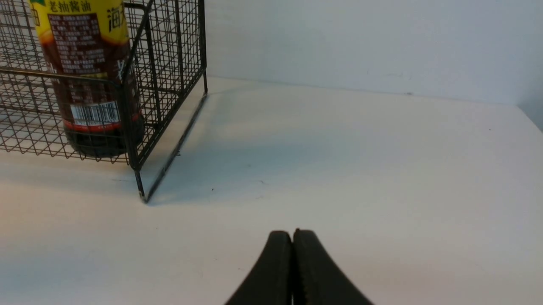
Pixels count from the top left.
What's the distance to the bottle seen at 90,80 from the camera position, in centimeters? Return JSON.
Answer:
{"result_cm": 26.8}
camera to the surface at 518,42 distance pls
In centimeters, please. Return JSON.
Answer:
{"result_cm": 49.6}
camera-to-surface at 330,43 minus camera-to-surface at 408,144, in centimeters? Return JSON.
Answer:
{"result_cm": 8.0}
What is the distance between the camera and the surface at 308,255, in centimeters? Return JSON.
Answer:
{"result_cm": 9.7}
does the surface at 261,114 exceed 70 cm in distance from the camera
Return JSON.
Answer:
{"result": false}
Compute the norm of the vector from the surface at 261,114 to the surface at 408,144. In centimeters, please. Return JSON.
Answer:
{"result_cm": 18.3}
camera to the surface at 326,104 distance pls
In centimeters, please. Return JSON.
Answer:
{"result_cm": 52.1}
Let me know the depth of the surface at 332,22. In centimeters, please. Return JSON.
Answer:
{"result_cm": 51.0}
